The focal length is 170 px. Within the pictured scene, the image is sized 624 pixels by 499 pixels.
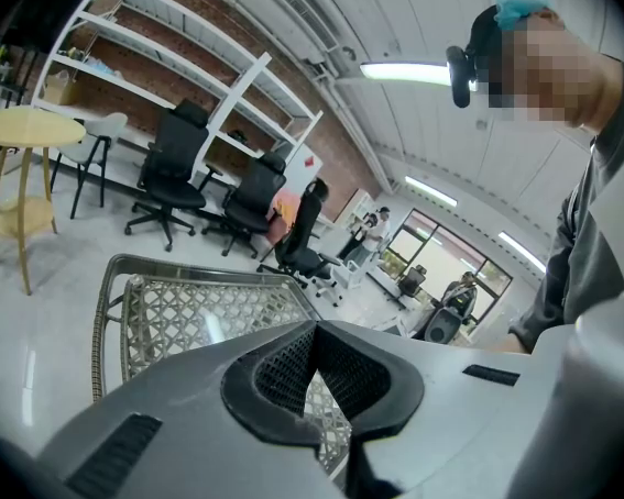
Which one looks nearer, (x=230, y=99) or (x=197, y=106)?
(x=197, y=106)

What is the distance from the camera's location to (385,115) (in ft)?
7.337

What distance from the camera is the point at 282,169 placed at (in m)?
1.898

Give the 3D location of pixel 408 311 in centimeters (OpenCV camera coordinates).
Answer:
(253.2, 166.2, 391.6)

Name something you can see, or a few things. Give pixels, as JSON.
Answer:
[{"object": "lattice", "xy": [159, 300]}]

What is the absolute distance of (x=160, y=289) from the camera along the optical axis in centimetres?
30.2

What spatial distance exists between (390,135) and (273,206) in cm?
276.6

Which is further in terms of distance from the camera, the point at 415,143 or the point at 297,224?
the point at 415,143

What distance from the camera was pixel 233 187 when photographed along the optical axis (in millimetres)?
1555

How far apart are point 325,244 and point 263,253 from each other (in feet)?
7.116

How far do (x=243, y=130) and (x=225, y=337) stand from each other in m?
2.568

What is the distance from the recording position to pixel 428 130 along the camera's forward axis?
6.176 feet

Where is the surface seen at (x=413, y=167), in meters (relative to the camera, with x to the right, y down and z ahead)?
(2.068, -1.653, 2.861)

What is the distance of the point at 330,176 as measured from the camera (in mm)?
3405

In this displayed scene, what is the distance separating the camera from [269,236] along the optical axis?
1921 mm

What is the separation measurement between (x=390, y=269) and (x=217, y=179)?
503.8 cm

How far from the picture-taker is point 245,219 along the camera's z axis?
62.20 inches

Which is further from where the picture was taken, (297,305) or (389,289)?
(389,289)
